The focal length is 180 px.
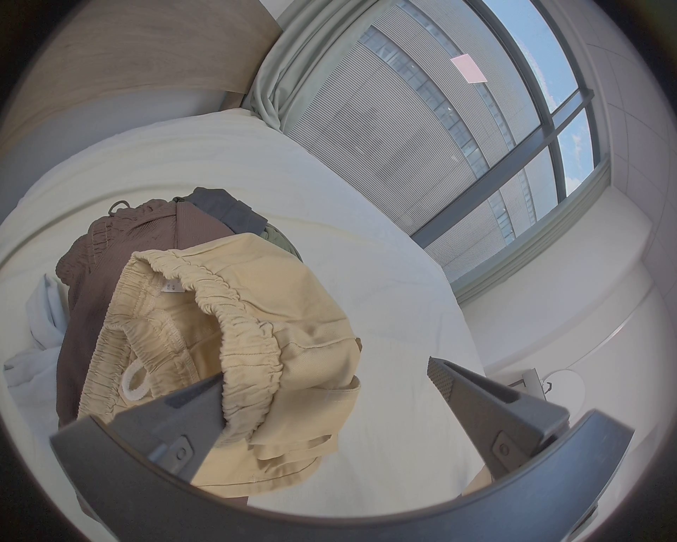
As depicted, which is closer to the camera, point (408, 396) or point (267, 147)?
point (408, 396)

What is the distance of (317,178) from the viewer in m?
0.736

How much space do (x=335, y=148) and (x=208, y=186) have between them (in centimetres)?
97.2

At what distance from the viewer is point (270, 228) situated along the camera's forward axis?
0.316m

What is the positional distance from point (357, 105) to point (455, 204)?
1.030 m

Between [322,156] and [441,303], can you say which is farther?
[322,156]

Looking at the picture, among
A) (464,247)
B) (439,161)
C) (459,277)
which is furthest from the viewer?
(459,277)

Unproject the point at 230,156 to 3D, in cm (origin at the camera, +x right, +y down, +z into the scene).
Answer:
(-29.3, -31.2, 40.4)

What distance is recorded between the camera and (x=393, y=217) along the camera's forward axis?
4.629ft

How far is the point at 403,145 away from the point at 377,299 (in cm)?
108.0

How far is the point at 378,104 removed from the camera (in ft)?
2.714

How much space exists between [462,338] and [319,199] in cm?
100.2

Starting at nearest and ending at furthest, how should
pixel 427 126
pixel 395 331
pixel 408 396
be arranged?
pixel 408 396, pixel 395 331, pixel 427 126

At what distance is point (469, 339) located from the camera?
97.0 cm

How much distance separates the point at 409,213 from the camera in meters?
1.387

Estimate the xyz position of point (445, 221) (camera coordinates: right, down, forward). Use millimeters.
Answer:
(862, -399, 1308)

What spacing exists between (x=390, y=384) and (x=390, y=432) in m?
0.099

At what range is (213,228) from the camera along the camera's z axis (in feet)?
0.701

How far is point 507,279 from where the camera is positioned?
5.112ft

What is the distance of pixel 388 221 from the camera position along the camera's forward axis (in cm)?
117.4

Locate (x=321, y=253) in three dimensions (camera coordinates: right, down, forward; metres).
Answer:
(-0.040, -0.042, 0.439)

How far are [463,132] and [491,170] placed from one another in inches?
16.44

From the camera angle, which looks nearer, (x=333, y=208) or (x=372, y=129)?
(x=333, y=208)
